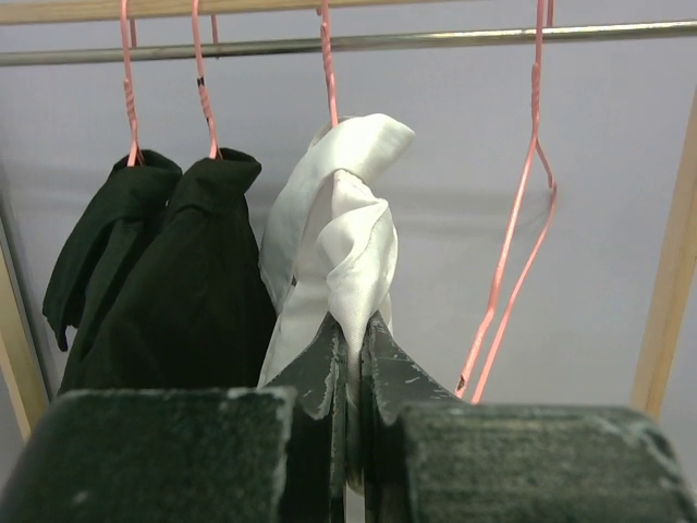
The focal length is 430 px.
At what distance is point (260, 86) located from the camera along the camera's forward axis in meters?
0.47

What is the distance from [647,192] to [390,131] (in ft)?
1.42

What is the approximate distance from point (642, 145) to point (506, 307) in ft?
0.77

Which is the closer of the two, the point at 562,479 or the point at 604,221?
the point at 562,479

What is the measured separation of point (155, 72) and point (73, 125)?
0.12m

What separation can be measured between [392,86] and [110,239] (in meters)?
0.34

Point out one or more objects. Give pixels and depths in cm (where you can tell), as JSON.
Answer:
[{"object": "white shirt", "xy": [349, 207]}, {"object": "metal rail", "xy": [436, 40], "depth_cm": 28.5}, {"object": "empty pink hanger", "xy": [505, 253]}]

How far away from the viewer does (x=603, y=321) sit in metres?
0.53

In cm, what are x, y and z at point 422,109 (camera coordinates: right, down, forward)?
(7.5, -16.8, 46.7)

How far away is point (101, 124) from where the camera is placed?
484mm

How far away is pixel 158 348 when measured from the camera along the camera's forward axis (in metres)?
0.18

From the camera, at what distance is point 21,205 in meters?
0.51

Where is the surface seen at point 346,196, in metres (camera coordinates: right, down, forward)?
(-0.003, -0.024, 0.153)

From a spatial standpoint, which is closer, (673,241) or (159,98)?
(673,241)

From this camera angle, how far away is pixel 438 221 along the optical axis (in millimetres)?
501

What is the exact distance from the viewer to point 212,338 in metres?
0.24

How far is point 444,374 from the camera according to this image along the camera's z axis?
1.807 feet
